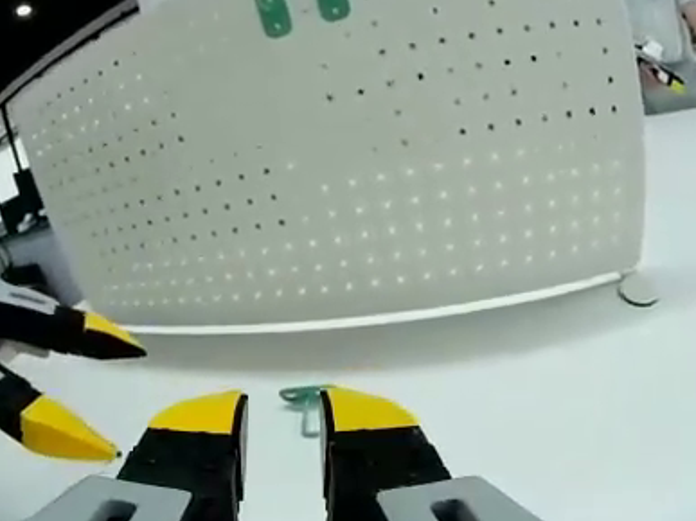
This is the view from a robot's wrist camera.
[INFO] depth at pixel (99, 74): 12 inches
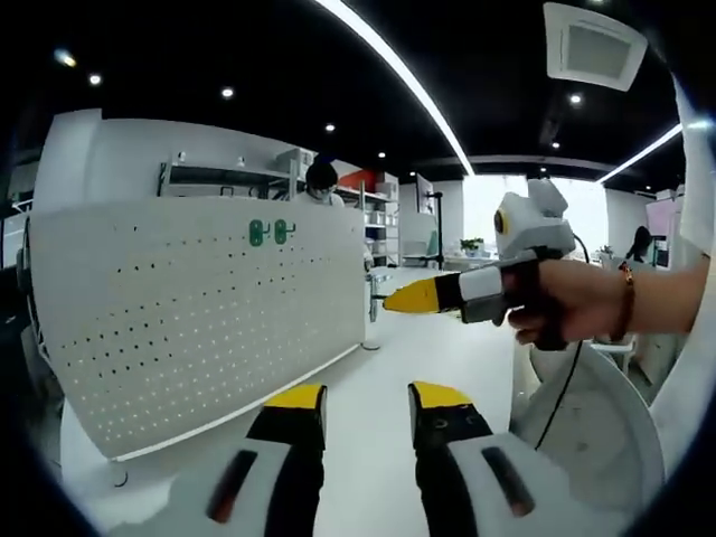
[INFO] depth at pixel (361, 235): 25 inches
